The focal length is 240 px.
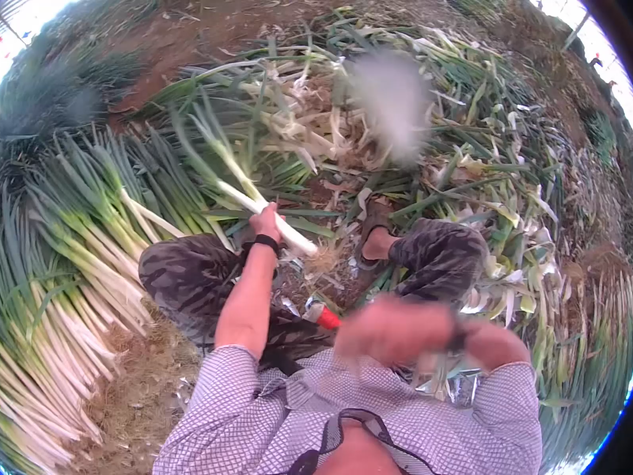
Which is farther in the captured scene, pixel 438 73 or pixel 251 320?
pixel 438 73

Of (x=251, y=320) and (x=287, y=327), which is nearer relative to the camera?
(x=251, y=320)

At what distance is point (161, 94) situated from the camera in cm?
86.3

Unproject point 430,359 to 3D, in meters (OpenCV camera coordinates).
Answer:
(0.163, 0.168, 0.281)

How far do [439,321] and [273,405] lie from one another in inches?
8.81

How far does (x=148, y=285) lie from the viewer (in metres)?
0.360

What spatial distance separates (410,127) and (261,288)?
844mm

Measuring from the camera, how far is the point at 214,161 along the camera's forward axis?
31.14 inches

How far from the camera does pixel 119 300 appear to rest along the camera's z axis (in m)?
0.527

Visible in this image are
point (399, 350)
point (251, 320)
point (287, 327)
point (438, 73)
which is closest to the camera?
point (399, 350)

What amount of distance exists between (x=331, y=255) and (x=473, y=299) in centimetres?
50.2

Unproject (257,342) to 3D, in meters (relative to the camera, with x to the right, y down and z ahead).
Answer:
(-0.089, 0.166, 0.349)

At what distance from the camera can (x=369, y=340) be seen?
0.843 feet

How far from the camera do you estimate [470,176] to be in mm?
721

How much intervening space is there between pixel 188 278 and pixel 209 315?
78 millimetres

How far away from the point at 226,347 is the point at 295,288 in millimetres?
541

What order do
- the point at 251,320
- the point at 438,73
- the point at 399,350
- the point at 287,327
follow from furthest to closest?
the point at 438,73 > the point at 287,327 > the point at 251,320 > the point at 399,350

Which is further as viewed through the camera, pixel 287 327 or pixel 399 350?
pixel 287 327

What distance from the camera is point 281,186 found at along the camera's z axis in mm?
876

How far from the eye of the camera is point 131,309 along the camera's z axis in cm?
53.5

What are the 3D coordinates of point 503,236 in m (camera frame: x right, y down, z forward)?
(0.569, -0.001, 0.576)

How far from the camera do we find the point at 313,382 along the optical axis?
1.094 feet

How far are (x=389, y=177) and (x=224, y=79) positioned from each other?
0.847 meters
